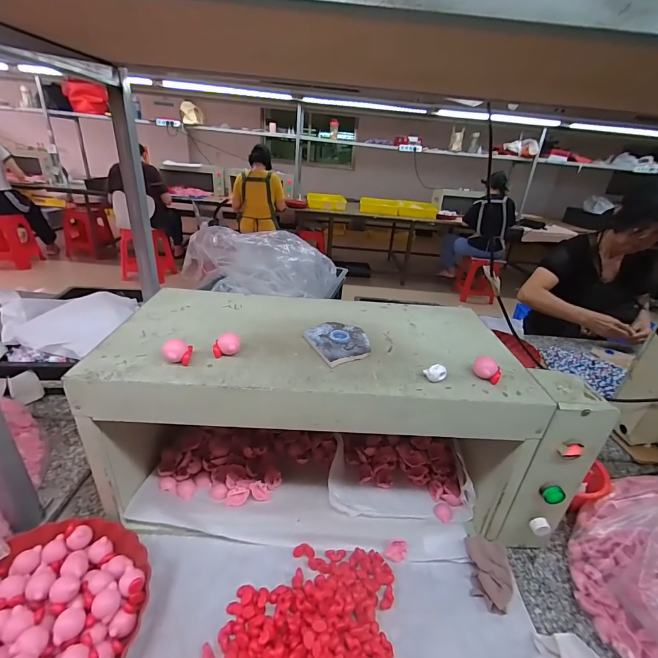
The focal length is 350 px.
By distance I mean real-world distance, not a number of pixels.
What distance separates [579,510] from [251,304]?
65.9 cm

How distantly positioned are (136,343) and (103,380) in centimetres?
8.1

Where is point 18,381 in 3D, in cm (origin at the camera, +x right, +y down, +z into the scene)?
(-65.9, 11.1, 74.7)

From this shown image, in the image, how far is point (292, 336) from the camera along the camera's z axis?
0.529 meters

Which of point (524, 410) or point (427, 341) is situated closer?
point (524, 410)

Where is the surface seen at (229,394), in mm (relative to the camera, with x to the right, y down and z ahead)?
(-116, 77, 413)

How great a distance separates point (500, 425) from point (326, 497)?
29.9cm

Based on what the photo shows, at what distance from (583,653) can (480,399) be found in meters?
0.310

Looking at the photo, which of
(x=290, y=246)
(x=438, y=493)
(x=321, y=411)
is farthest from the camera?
(x=290, y=246)

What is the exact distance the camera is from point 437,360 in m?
0.496

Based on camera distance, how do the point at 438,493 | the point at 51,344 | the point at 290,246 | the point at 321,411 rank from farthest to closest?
1. the point at 290,246
2. the point at 51,344
3. the point at 438,493
4. the point at 321,411

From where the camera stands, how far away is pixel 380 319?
23.78 inches

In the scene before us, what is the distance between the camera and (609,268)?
132.5 centimetres

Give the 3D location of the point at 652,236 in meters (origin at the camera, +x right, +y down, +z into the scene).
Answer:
(1.107, -0.316, 1.206)

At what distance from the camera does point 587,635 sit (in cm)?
46.2

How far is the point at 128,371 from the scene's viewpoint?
422 millimetres

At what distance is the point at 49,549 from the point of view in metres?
0.479

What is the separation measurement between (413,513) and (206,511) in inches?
13.25

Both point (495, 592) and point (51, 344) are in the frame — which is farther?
point (51, 344)

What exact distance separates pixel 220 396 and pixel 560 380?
449mm

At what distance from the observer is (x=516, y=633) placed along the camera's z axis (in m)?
0.456

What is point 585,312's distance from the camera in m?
1.222

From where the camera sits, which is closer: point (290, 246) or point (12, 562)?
point (12, 562)
